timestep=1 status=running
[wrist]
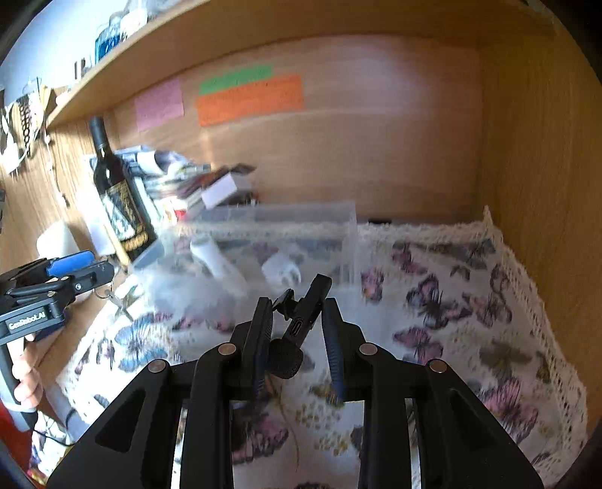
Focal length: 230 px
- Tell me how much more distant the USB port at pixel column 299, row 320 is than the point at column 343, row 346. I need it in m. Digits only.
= 0.038
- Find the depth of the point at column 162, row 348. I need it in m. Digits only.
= 0.215
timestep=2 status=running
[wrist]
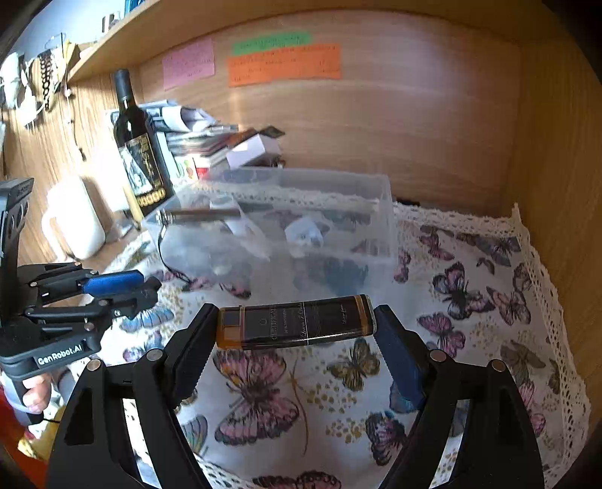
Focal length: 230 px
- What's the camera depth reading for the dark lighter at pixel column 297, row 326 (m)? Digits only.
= 0.105
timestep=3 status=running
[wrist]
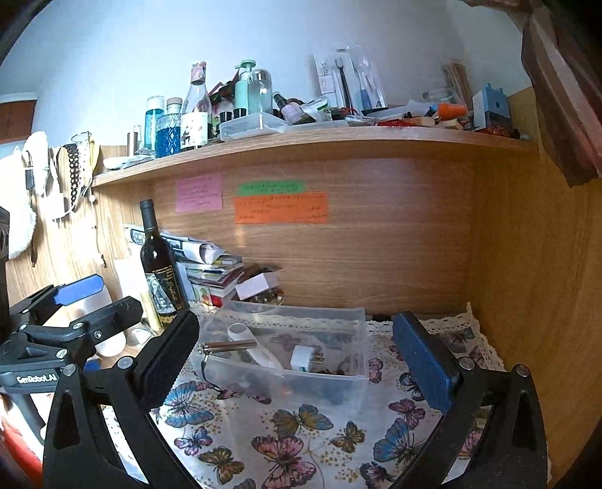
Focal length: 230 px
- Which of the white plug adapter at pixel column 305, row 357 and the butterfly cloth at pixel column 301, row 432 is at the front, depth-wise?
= butterfly cloth
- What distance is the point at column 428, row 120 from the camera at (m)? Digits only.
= 0.188
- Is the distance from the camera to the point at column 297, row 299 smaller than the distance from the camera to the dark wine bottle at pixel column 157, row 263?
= no
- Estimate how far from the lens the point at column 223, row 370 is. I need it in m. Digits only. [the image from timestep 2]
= 0.166
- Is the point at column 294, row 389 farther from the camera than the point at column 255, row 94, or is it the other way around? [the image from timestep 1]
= point at column 255, row 94
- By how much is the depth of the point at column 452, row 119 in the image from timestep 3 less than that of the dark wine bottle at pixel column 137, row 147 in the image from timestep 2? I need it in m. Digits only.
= 0.079
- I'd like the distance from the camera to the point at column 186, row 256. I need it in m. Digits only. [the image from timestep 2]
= 0.229
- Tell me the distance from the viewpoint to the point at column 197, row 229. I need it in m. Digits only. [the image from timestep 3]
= 0.541
